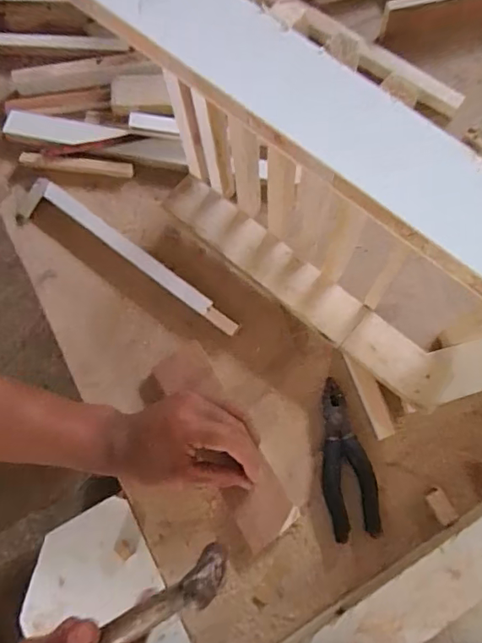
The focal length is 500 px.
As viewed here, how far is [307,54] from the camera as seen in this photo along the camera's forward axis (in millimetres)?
245

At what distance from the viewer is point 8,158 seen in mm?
612

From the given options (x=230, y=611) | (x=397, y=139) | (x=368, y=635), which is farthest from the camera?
(x=230, y=611)

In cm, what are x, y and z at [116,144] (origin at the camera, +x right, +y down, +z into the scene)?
(-13.9, -20.3, 58.5)

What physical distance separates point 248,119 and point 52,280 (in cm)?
39.1

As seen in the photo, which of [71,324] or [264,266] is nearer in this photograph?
[264,266]

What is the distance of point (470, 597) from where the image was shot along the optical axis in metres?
0.415

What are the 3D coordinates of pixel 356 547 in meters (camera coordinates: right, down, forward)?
(0.109, 0.207, 0.465)

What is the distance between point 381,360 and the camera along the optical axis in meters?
0.476

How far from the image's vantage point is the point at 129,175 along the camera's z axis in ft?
1.946

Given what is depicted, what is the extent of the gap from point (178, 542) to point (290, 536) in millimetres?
103

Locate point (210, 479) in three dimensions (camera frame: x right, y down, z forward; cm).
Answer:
(-2.4, 13.7, 45.7)

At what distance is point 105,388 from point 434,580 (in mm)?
354

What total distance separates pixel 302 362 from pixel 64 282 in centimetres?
27.0

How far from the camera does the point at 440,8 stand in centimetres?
57.9

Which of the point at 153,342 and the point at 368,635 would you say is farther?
the point at 153,342

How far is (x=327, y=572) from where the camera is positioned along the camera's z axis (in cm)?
46.5

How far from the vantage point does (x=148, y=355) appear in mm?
535

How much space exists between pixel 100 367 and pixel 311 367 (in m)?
0.217

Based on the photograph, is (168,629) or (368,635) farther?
(168,629)

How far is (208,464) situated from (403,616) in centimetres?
20.5

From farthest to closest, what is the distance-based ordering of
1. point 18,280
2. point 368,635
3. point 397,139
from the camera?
point 18,280 > point 368,635 > point 397,139

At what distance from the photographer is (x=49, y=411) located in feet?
1.460
